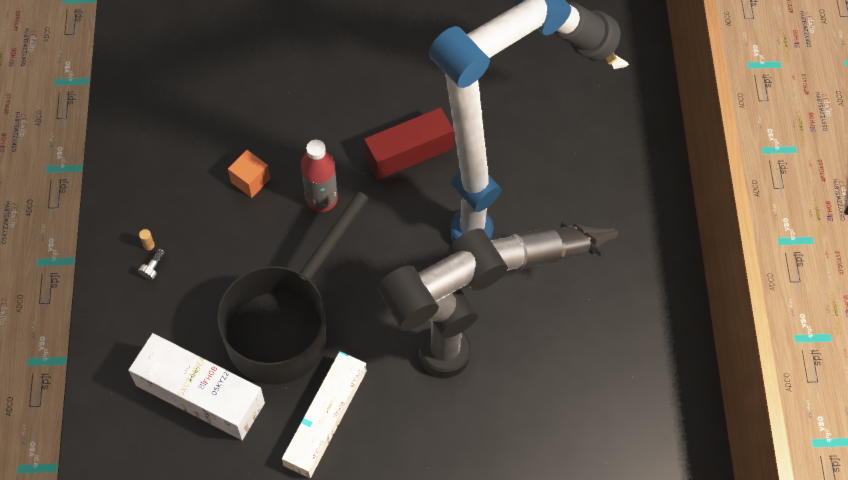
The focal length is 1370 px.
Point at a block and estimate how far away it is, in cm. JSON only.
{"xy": [249, 173], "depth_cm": 233.2}
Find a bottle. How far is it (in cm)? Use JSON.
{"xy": [319, 177], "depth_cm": 224.8}
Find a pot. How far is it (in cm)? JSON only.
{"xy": [280, 314], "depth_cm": 226.5}
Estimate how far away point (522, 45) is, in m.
2.516
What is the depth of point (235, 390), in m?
2.132
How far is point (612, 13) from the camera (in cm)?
255.1
